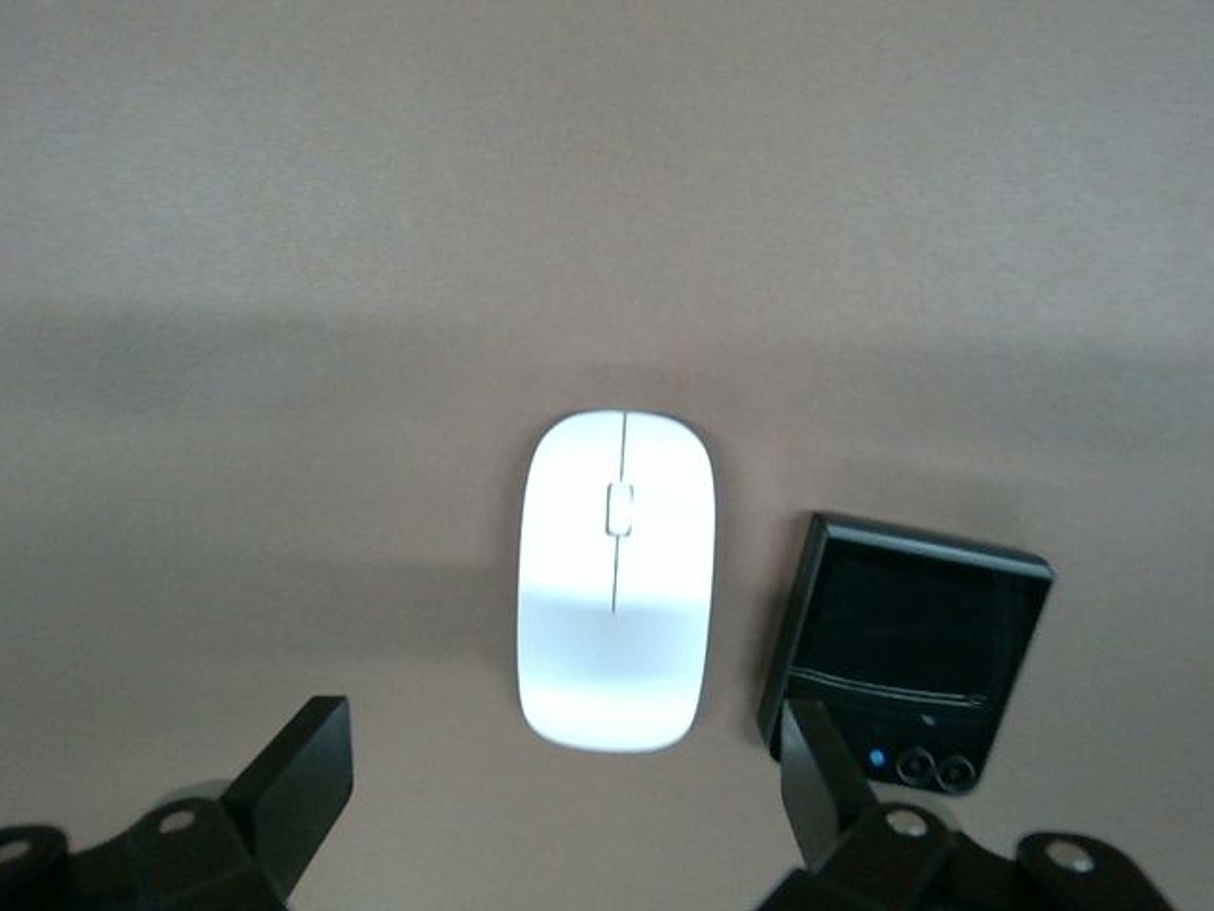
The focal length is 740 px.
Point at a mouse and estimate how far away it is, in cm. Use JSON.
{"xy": [617, 539], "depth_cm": 21.1}
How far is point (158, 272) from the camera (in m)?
0.22
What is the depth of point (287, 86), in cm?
21.2
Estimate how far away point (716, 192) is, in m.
0.21
